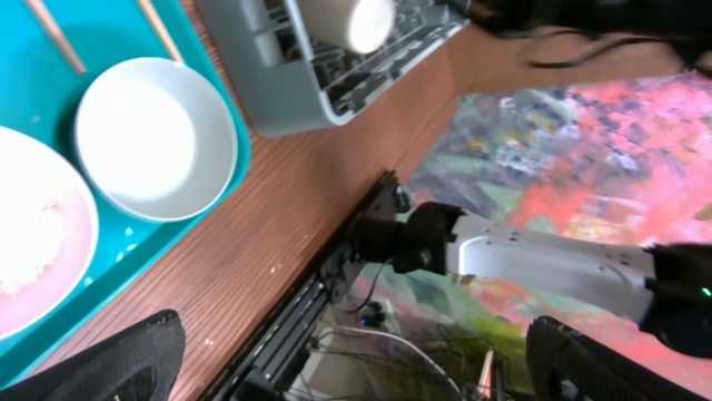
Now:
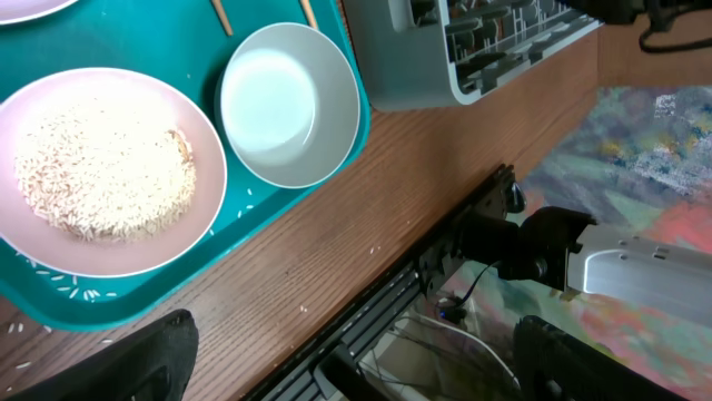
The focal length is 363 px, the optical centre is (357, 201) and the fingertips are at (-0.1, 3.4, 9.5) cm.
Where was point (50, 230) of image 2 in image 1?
out of view
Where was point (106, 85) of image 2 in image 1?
out of view
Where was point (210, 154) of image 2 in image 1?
[74, 198]
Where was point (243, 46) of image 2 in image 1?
[97, 83]
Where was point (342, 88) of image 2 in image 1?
[215, 120]
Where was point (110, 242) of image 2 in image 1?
out of view
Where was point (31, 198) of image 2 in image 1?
out of view
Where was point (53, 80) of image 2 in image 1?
out of view
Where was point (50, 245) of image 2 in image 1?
out of view
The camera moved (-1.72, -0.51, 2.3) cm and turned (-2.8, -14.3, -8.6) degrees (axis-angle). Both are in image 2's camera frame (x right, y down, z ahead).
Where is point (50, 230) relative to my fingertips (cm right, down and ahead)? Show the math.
In image 1: out of view, so can't triangulate
Depth ≈ 21.3 cm
Right of the camera ≈ -18.3 cm
Down from the camera ≈ 1.7 cm
From the fingertips = (right, down, depth) - fingertips = (-18.3, 1.7, 21.3) - (-0.1, 3.4, 9.5) = (-18.2, -1.7, 11.8) cm
Between the fingers? no
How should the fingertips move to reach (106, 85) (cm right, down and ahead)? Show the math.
In image 1: out of view, so can't triangulate
Depth ≈ 20.0 cm
Right of the camera ≈ -14.1 cm
Down from the camera ≈ -6.5 cm
From the fingertips = (right, down, depth) - fingertips = (-14.1, -6.5, 20.0) - (-0.1, 3.4, 9.5) = (-14.0, -9.9, 10.5) cm
Between the fingers? no
